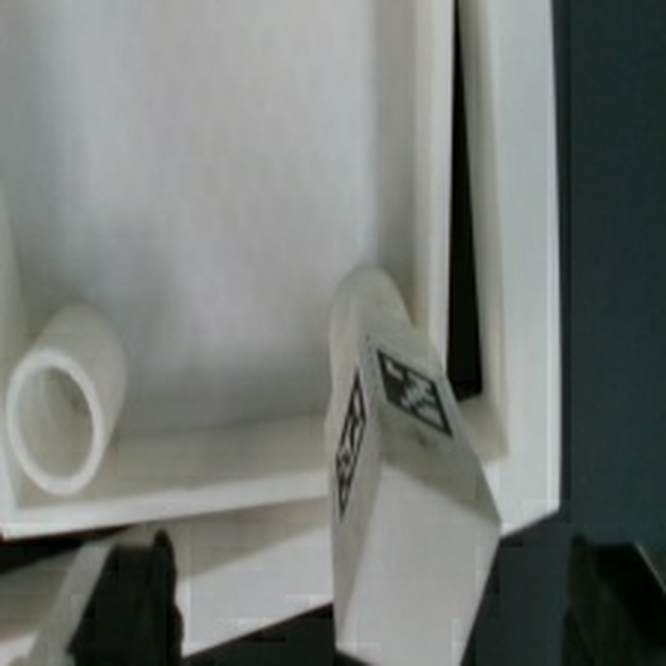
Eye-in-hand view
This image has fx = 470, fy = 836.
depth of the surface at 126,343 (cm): 18.7
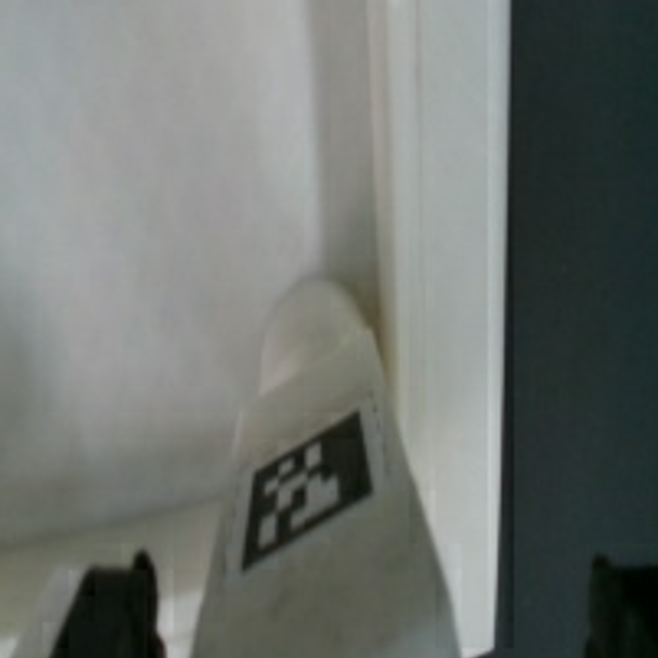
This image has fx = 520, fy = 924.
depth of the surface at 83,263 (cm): 13.8
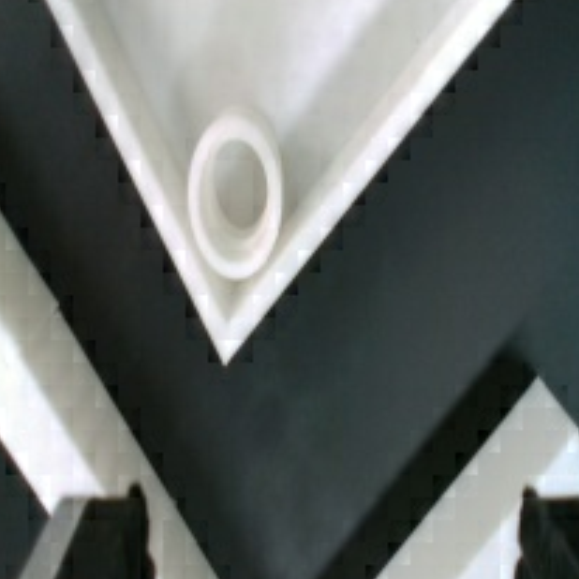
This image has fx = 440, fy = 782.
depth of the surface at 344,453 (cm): 20.3
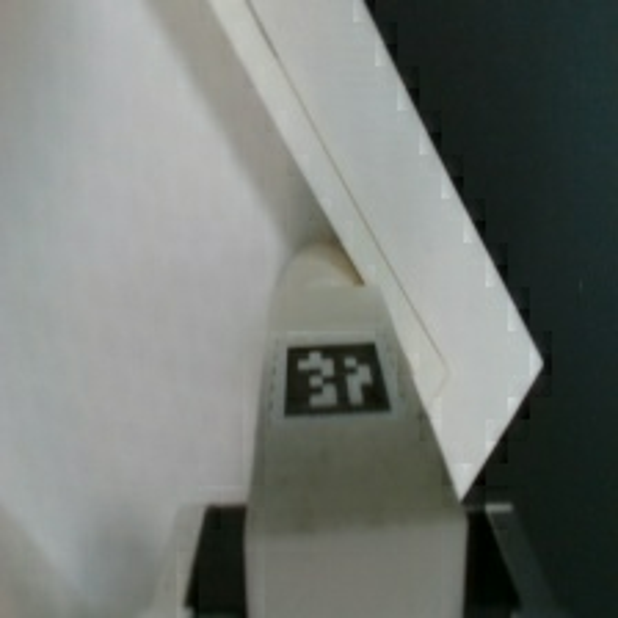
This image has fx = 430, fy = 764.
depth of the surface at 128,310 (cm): 14.8
